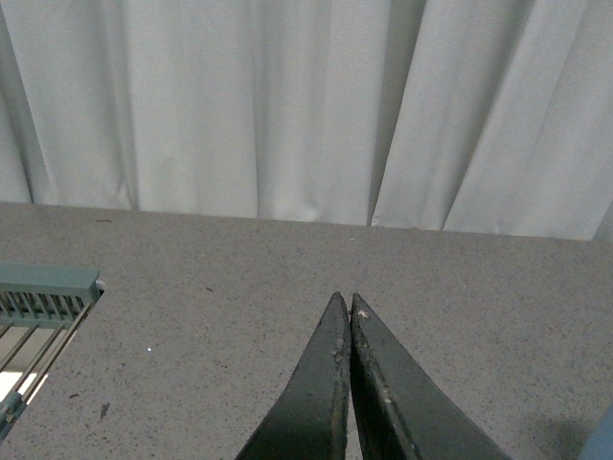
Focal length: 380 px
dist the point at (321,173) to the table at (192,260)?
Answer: 24.3 cm.
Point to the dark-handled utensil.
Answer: The camera can't see the dark-handled utensil from here.
